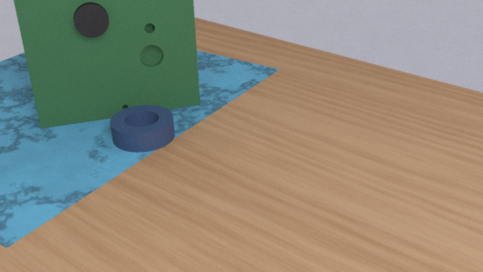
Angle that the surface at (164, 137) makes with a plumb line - 0 degrees
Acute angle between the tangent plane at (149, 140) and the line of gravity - 0 degrees
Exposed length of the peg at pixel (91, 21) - 0.006 m
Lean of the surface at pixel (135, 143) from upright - 0 degrees
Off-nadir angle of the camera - 61 degrees
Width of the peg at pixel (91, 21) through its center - 0.032 m
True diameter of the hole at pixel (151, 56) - 0.023 m
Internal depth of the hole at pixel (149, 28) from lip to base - 0.009 m
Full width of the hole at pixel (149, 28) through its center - 0.010 m
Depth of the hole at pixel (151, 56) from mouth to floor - 0.007 m
